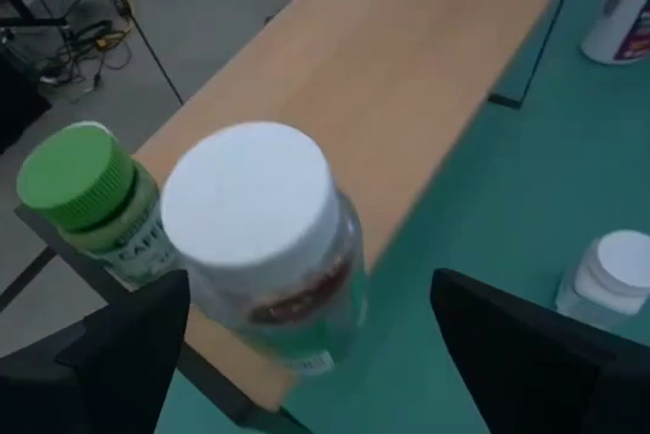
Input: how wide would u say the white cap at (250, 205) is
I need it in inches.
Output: Around 1.8 inches across.
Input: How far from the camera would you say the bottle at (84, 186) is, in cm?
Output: About 15.0 centimeters from the camera.
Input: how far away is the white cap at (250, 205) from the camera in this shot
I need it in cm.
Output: 10.7 centimeters, roughly.
